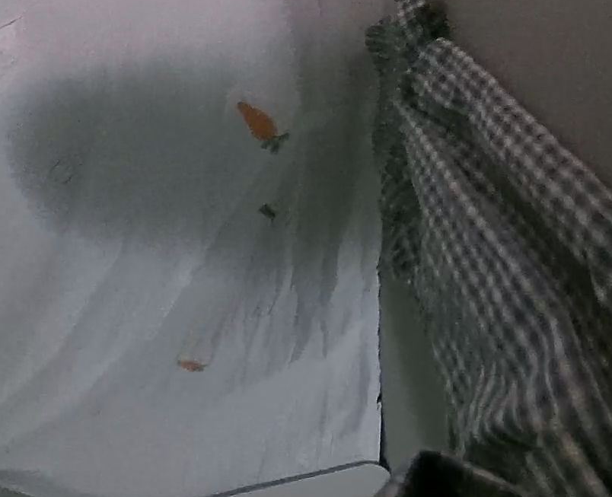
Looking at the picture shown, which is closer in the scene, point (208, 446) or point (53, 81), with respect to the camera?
point (53, 81)

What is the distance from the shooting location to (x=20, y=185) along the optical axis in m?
0.56

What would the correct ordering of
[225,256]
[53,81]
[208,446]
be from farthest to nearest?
[208,446] > [225,256] > [53,81]

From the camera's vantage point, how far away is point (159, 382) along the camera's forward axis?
803 mm

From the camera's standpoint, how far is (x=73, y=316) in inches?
27.32

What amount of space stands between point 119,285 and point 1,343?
0.20 meters

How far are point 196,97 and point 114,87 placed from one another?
0.275ft

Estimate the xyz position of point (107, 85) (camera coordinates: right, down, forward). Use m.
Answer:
(-0.195, -0.167, 0.519)

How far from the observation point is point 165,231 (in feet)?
2.13

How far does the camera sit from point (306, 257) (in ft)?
2.34

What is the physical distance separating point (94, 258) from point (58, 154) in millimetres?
147

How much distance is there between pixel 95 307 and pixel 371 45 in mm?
455

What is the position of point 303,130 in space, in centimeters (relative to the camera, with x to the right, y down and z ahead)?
(-0.5, -12.7, 60.0)

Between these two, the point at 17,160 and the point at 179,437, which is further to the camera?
the point at 179,437

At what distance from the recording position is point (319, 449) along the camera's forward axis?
3.255 ft

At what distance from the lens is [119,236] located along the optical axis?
0.64 metres

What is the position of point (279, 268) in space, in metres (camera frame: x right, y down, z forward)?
(-0.033, 0.024, 0.715)

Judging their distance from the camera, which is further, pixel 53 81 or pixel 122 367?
pixel 122 367

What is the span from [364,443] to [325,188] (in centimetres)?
56.6

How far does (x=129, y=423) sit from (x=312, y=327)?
0.34 m

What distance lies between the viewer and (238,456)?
0.96 metres

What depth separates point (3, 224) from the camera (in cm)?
58.2

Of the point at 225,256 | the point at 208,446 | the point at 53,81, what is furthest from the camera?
the point at 208,446
